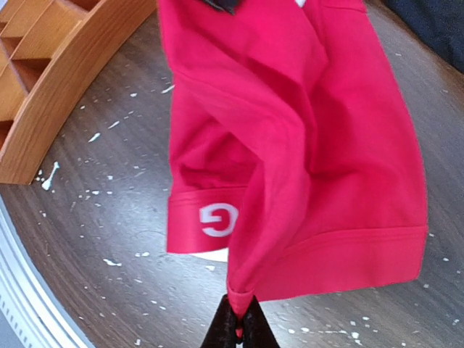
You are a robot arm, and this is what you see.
How much distance separates the camera from the red fabric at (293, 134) in metres? about 0.118 m
Does the hand have to go higher or lower in its camera image to point at the red fabric? up
Should the TCP slide left or right to align with the red fabric? right
